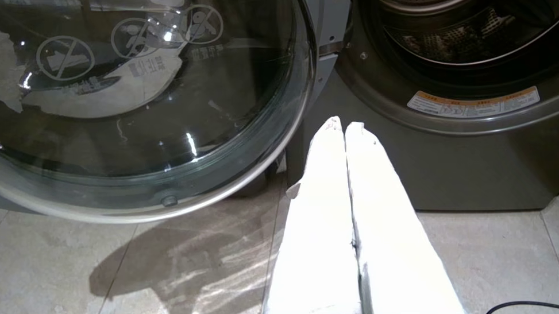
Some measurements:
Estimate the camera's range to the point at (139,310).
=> 81.2 centimeters
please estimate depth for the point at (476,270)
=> 82.3 centimeters
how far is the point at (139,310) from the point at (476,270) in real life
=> 75.4 centimeters
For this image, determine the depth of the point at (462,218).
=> 91.4 centimeters
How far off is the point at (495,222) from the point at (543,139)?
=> 27.5 centimeters
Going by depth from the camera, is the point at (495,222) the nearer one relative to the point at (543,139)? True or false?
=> false
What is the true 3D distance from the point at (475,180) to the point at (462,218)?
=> 14.3 centimeters
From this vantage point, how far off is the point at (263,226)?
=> 93.6 centimeters
